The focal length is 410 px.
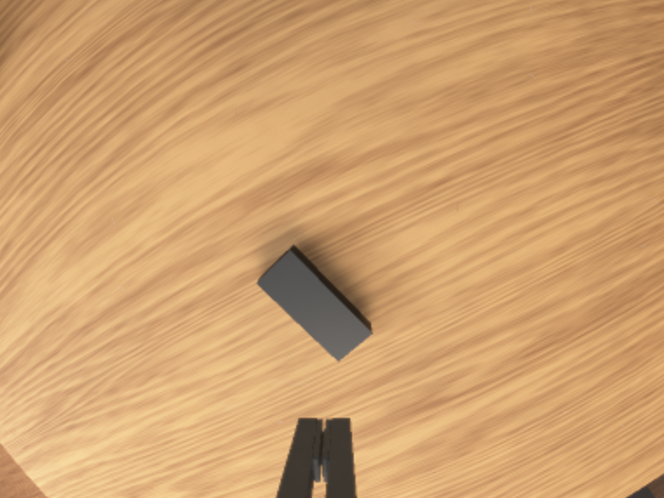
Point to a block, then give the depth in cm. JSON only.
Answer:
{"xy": [314, 303], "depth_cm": 22.4}

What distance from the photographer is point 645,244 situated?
227mm

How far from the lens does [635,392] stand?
0.253 metres

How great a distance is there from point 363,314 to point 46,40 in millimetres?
286

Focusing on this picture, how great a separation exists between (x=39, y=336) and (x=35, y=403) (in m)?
0.071

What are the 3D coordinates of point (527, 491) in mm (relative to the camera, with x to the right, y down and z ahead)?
(170, 205, 276)

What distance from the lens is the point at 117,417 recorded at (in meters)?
0.266

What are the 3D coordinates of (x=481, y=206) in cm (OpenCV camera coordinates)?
(8.7, -2.7, 22.7)

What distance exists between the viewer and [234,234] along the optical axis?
0.234 m

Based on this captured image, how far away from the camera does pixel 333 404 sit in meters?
0.257

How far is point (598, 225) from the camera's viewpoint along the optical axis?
0.226 metres

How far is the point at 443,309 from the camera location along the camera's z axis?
0.790 feet

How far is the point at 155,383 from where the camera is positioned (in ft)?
0.845

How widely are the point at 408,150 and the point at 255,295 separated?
0.404ft
